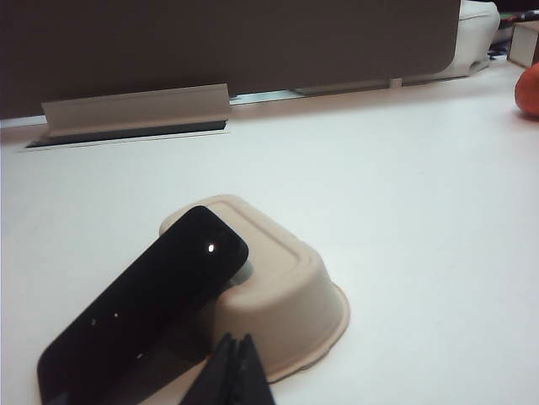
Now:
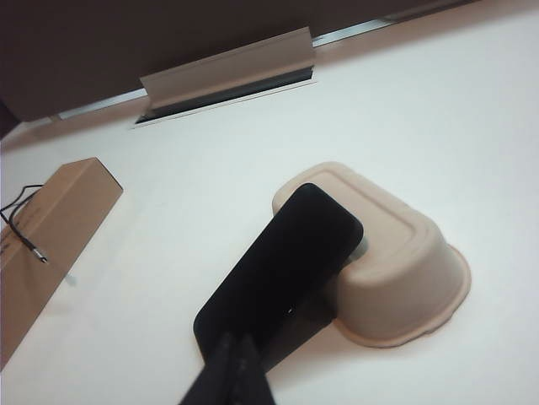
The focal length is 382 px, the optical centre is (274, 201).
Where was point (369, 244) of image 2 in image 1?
[253, 270]
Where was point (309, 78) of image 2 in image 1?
[222, 128]
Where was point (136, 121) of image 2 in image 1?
[27, 146]
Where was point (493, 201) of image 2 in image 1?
[374, 246]
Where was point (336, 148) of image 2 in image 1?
[237, 191]
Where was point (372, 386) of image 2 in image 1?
out of view
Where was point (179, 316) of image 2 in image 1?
[23, 352]
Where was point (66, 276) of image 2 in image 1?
out of view
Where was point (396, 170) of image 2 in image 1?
[291, 213]
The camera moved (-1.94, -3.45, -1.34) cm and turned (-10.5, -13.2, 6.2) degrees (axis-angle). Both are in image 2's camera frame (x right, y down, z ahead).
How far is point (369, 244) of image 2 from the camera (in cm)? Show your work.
In image 1: (253, 270)
Lens distortion: small
With the camera's turn undone = (253, 270) rotated by (10.5, 13.2, -6.2) degrees = (345, 197)
Parallax in y = 197 - 244 = -47 px
Pixels from centre = 197 - 201 = -4 px
Depth = (focal length · move down - pixels from centre · move ahead) / parallax = (382 · (-3.45) - (-4) · (-1.34)) / (-47) = (-1317.9 - 5.36) / (-47) = -1323.26 / (-47) = 28.2 cm
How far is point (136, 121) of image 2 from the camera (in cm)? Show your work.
In image 1: (27, 146)
Lens distortion: small
With the camera's turn undone = (27, 146) rotated by (10.5, 13.2, -6.2) degrees = (124, 103)
Parallax in y = 103 - 121 = -18 px
Pixels from centre = 103 - 201 = -98 px
Depth = (focal length · move down - pixels from centre · move ahead) / parallax = (382 · (-3.45) - (-98) · (-1.34)) / (-18) = (-1317.9 - 131.32) / (-18) = -1449.22 / (-18) = 80.5 cm
